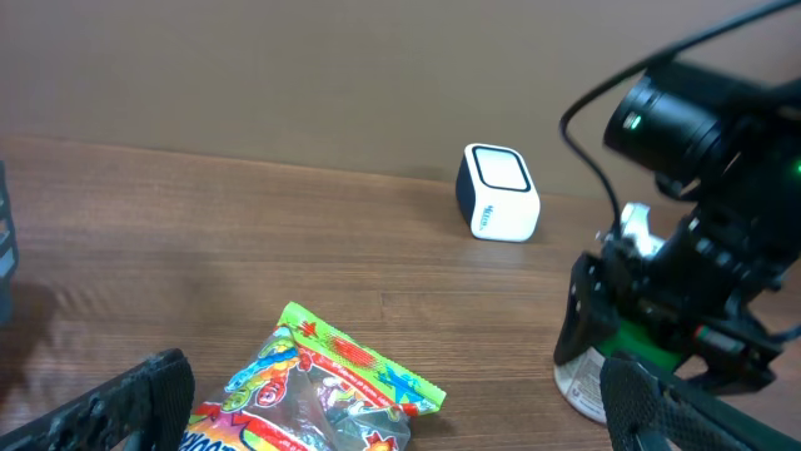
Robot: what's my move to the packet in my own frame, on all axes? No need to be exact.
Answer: left: 5 centimetres; down: 14 centimetres; forward: 12 centimetres
